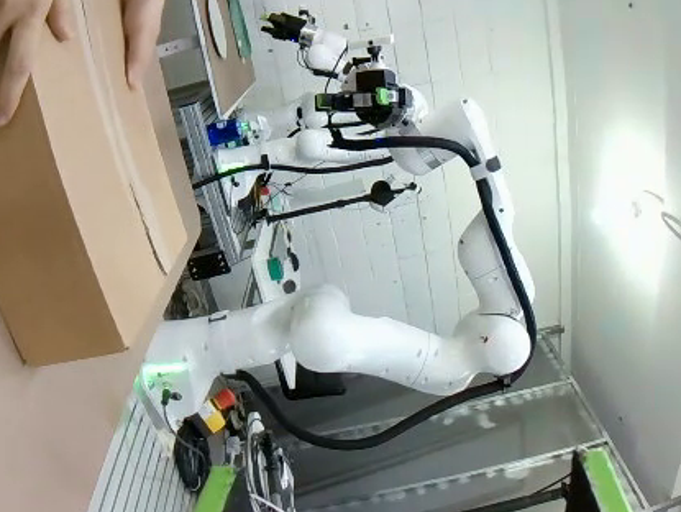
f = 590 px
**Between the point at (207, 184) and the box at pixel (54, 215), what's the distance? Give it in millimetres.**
1569mm.

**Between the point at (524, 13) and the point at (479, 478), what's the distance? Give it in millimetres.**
2850mm.

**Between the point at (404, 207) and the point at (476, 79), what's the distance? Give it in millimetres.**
877mm.

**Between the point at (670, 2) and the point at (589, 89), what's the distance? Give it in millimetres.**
859mm.

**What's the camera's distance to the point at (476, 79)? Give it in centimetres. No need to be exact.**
326cm.

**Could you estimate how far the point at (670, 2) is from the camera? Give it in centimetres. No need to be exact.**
224cm.

